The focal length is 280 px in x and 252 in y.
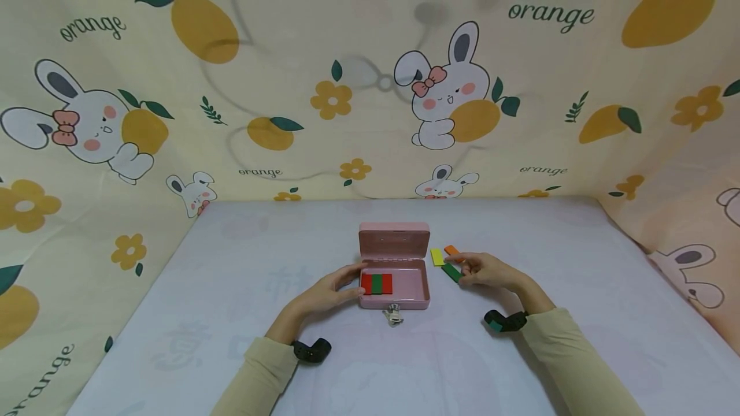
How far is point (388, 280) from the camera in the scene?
1.753 feet

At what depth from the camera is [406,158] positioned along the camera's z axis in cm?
58.3

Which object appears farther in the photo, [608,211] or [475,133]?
[608,211]

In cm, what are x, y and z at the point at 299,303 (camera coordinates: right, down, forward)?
(-10.1, 16.7, 43.4)

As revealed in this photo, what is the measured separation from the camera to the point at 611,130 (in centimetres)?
51.6

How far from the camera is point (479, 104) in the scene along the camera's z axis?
18.28 inches

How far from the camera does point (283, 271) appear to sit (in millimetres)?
566

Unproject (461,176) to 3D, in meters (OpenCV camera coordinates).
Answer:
(0.221, -0.080, 0.625)

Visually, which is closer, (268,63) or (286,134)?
(268,63)

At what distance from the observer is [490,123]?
0.495 m

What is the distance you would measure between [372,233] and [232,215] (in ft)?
1.286

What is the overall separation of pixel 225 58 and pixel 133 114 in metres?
0.217

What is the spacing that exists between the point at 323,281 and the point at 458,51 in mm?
445

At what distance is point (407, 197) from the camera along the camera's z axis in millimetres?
706

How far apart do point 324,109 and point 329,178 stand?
0.207 m

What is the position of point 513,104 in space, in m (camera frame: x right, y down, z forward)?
(0.252, -0.193, 0.467)

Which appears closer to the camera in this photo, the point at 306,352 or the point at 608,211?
the point at 306,352

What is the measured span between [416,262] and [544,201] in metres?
0.406

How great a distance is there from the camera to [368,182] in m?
0.652

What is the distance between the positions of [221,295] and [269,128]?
366 mm

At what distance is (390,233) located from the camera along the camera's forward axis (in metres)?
0.509

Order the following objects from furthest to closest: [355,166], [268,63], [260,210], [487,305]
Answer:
[260,210], [355,166], [487,305], [268,63]

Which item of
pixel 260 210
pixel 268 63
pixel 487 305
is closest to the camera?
pixel 268 63
